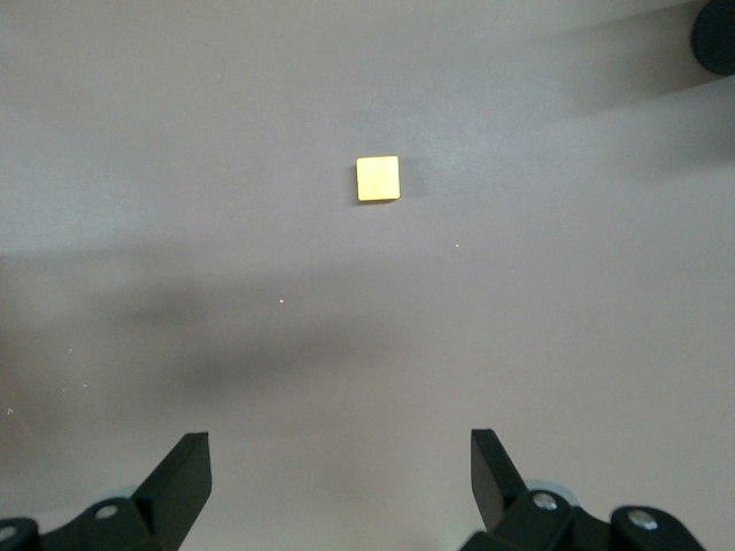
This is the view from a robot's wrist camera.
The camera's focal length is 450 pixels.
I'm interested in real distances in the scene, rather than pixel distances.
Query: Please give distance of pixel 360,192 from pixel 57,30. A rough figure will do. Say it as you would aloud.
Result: forty-three centimetres
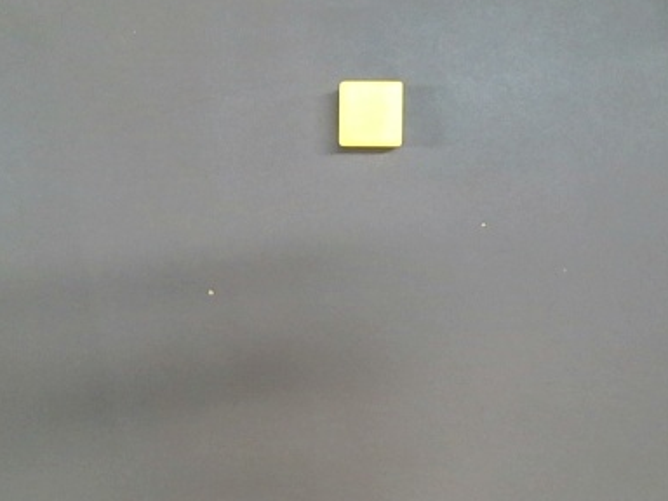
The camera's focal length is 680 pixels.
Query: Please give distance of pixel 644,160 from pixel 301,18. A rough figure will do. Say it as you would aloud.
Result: thirty-one centimetres
